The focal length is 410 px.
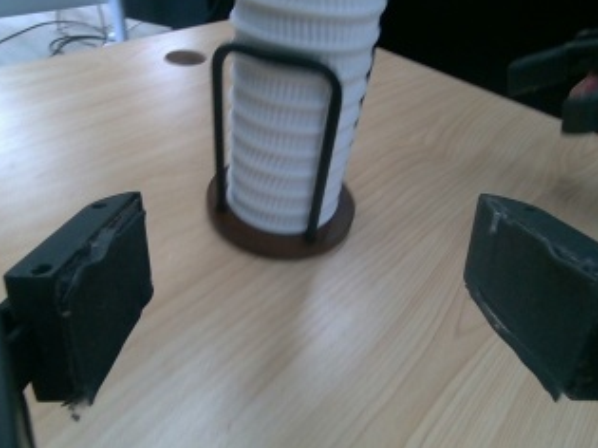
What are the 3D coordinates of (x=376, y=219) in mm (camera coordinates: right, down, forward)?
(58, -4, 312)

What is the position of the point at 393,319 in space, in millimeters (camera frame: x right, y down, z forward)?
(56, 57, 247)

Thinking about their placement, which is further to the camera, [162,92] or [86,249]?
[162,92]

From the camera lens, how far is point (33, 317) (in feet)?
0.22

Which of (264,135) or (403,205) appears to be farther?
(403,205)

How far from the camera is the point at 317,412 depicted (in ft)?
0.66

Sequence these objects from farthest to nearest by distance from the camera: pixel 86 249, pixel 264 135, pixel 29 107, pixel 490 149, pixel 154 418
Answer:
pixel 490 149
pixel 29 107
pixel 264 135
pixel 154 418
pixel 86 249

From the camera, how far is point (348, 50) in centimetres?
19.7

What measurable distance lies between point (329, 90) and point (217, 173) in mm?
92

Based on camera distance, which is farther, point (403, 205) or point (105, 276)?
point (403, 205)

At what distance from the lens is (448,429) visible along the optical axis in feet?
0.67

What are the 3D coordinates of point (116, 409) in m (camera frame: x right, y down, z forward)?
(-0.085, 0.086, 0.188)

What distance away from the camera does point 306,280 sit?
0.26 m

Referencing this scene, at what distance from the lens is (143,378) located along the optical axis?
201mm

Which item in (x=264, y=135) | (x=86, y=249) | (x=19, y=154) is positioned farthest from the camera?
(x=19, y=154)

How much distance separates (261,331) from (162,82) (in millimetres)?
322

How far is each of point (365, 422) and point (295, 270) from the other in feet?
0.32

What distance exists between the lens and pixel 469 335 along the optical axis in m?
0.24

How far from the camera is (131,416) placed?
18.7cm

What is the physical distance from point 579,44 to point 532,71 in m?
0.03

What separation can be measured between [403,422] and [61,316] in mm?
182

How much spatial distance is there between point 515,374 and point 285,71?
203 mm

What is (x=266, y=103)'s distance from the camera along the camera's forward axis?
214 millimetres
